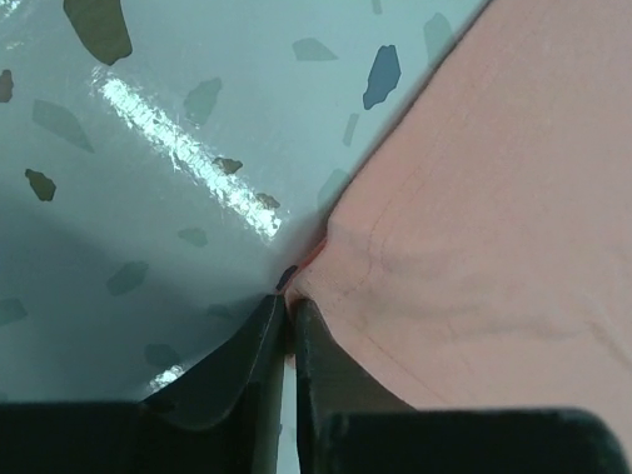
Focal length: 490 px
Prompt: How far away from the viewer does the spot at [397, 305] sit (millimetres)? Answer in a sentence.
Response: Seen from the camera, the spot at [397, 305] lies at a depth of 181 millimetres.

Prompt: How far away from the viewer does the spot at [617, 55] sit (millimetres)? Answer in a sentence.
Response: Seen from the camera, the spot at [617, 55] lies at a depth of 227 millimetres.

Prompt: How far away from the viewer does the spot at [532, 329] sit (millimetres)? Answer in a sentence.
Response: Seen from the camera, the spot at [532, 329] lies at a depth of 241 millimetres.

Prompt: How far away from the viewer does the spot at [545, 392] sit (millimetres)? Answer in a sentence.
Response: Seen from the camera, the spot at [545, 392] lies at a depth of 265 millimetres.

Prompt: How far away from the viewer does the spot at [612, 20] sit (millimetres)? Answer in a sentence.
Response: Seen from the camera, the spot at [612, 20] lies at a depth of 219 millimetres.

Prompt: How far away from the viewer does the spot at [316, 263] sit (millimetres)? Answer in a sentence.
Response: Seen from the camera, the spot at [316, 263] lies at a depth of 157 millimetres.

